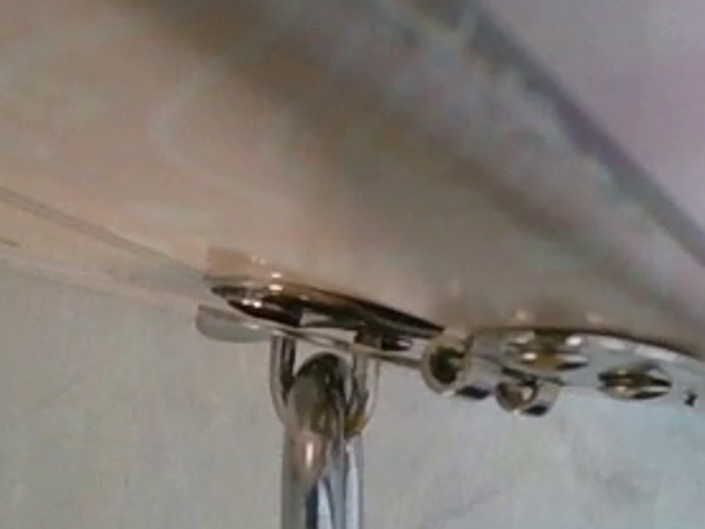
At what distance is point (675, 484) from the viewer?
1.198 ft

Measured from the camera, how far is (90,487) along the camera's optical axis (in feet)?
0.417

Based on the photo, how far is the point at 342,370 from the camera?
82 millimetres

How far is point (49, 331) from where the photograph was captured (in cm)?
12.1

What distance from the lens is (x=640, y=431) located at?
32.2 cm

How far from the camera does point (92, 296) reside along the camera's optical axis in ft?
0.416

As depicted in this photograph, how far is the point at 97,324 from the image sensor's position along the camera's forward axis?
0.127 meters

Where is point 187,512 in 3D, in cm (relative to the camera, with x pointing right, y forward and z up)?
(-2.4, 14.3, -3.6)

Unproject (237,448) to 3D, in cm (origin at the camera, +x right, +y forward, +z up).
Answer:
(-1.8, 15.2, -2.9)

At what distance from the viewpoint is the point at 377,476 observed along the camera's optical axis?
18.7 cm

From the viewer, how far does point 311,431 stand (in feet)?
0.259
